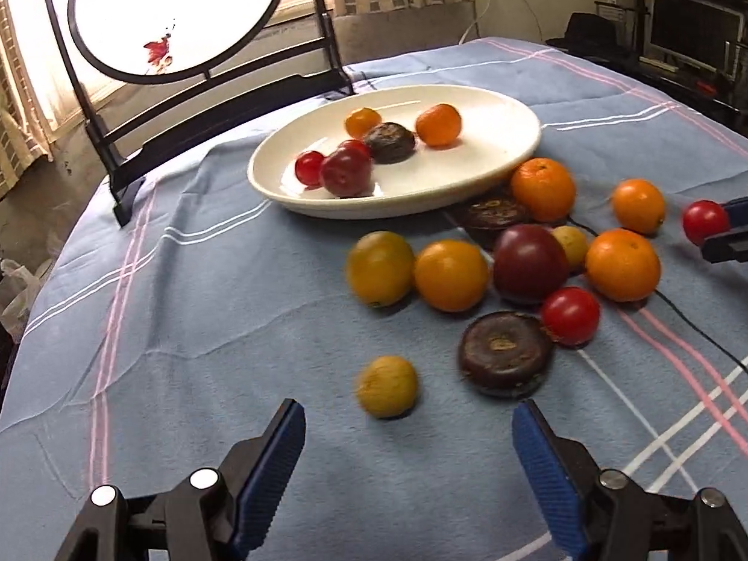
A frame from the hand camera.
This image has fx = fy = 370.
The white plate at pixel <501, 129> would end up on which side, left or right, if the picture were turned through 180°?
=> left
Consider two statements: the red tomato at pixel <571, 311> is to the right of the yellowish fruit at pixel <387, 388>, and the red tomato at pixel <571, 311> is to the left of the yellowish fruit at pixel <387, 388>. Which statement holds, the first claim or the second claim?
=> the first claim
A tool is carried from the red tomato at pixel <571, 311> straight over to the yellowish fruit at pixel <387, 388>. Does it head right or left in the picture?
=> left
